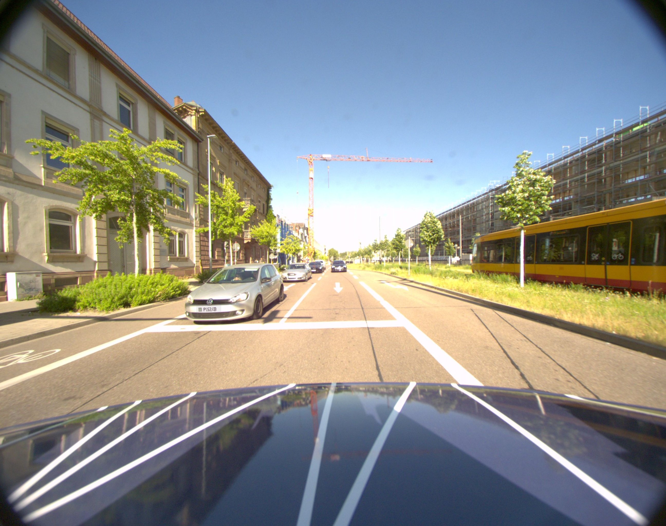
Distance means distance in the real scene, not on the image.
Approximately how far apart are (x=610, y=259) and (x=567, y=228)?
2206mm

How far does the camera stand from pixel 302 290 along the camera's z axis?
1283cm

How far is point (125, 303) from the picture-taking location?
7879 millimetres

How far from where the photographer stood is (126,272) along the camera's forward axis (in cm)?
1400

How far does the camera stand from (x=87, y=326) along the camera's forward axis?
609 cm

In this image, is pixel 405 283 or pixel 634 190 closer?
pixel 405 283

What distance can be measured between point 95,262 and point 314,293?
11.1 m

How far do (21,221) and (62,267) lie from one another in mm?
2241

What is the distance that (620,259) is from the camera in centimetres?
860

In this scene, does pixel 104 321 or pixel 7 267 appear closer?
pixel 104 321

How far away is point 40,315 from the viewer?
7051 millimetres

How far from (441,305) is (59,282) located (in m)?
15.9

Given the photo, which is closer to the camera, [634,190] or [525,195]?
[525,195]

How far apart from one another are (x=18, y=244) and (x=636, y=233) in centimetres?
2253

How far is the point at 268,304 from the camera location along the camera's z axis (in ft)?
23.1

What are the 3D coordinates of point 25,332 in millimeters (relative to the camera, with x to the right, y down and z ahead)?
(-7276, 1567, 5513)

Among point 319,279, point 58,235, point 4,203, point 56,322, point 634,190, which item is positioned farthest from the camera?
point 634,190

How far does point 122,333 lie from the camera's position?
18.6 feet

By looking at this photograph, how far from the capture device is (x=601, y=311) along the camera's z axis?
18.8 ft

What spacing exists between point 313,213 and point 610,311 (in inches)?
2069

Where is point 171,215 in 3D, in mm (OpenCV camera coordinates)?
(-11944, -3702, 17132)

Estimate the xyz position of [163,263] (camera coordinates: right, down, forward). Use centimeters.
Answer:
(-1196, -18, 1638)

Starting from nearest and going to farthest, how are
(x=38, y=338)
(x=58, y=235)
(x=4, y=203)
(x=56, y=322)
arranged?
(x=38, y=338), (x=56, y=322), (x=4, y=203), (x=58, y=235)
